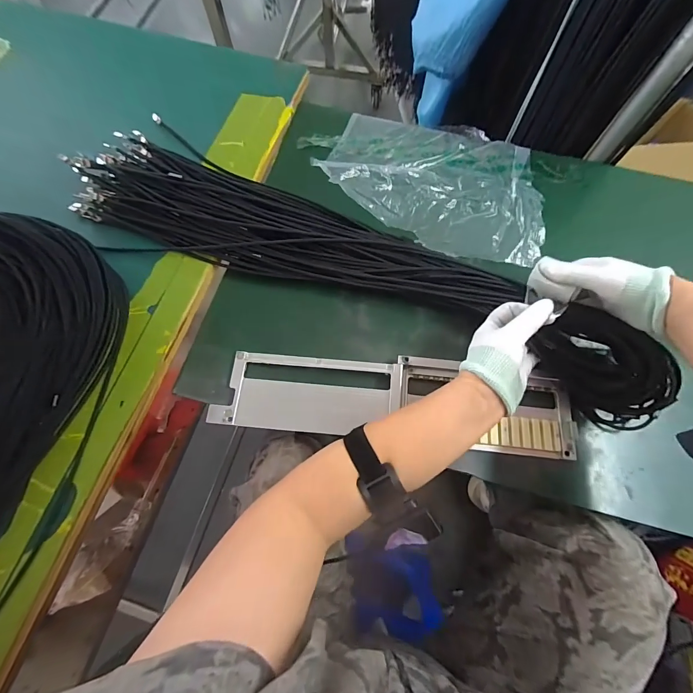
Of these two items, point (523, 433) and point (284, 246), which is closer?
point (523, 433)

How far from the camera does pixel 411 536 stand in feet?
0.982

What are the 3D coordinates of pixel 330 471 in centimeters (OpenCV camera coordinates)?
(-1.4, 11.2, 30.0)

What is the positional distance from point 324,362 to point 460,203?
306 mm

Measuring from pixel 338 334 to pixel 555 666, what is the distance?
0.408 metres

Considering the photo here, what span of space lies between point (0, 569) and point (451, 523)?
3.360 ft

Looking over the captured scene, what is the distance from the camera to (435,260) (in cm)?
43.7

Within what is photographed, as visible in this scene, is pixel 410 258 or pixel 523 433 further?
pixel 410 258

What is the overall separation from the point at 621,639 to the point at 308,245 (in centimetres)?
52.7

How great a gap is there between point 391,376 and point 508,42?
0.673 m

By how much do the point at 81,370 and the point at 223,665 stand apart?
0.337m

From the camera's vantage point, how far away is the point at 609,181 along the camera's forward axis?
1.791 ft

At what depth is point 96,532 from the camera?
24.81 inches

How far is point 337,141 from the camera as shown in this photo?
52.6 cm

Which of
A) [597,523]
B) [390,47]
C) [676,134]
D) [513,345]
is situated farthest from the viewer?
[676,134]

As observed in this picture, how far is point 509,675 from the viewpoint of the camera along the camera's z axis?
35.0cm

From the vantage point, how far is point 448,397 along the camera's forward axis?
0.308m

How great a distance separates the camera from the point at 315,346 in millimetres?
440

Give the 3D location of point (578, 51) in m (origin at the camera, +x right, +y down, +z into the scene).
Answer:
(0.334, -0.425, 0.487)

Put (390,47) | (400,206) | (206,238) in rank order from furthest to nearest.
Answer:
(390,47), (400,206), (206,238)

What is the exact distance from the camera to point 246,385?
39.8cm

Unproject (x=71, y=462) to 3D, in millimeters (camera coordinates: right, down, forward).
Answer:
(-290, 123, 359)

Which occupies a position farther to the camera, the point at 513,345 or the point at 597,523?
the point at 597,523
